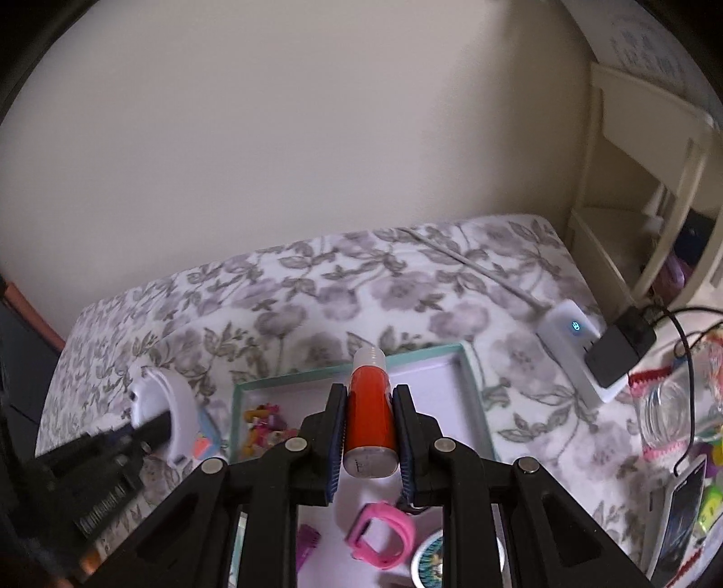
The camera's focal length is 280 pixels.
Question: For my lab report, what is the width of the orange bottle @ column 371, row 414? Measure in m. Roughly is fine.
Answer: 0.02 metres.

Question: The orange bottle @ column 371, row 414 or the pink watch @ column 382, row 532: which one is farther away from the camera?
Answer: The pink watch.

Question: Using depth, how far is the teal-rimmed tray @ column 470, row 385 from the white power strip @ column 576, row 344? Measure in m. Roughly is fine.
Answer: 0.12 metres.

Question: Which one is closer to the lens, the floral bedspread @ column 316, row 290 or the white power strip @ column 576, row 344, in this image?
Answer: The white power strip.

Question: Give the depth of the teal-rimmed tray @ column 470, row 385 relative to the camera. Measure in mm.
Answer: 231 millimetres.

